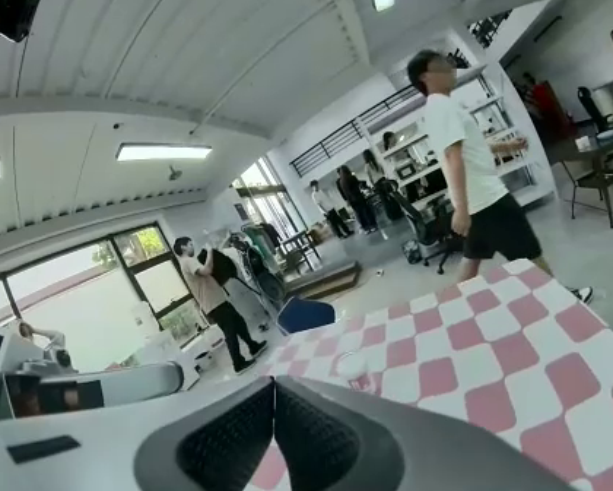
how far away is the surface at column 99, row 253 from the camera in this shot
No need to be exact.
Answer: approx. 250 centimetres
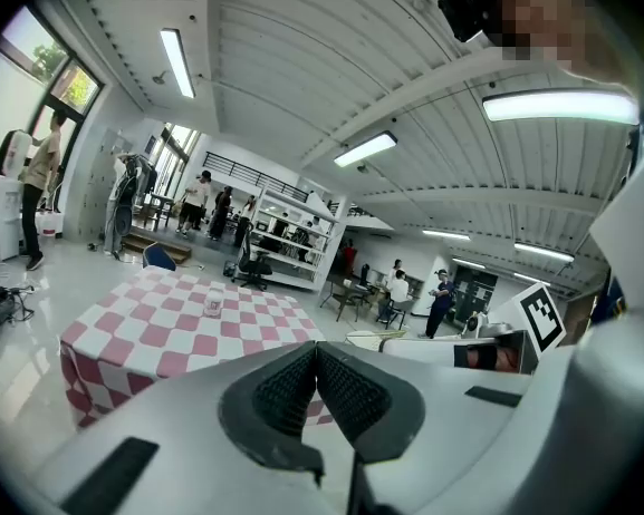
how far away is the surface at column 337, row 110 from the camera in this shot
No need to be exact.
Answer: approx. 184 centimetres
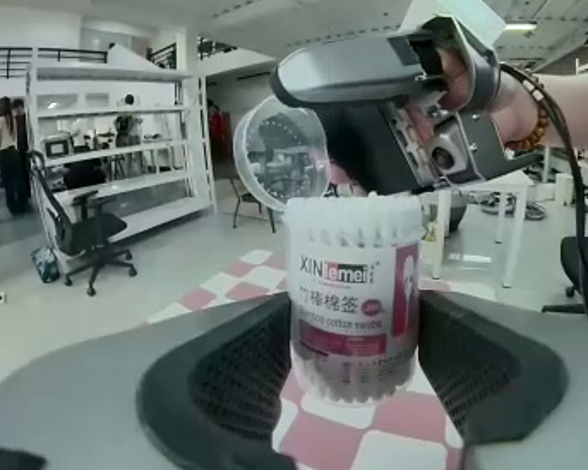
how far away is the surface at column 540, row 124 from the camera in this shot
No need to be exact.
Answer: approx. 14 centimetres
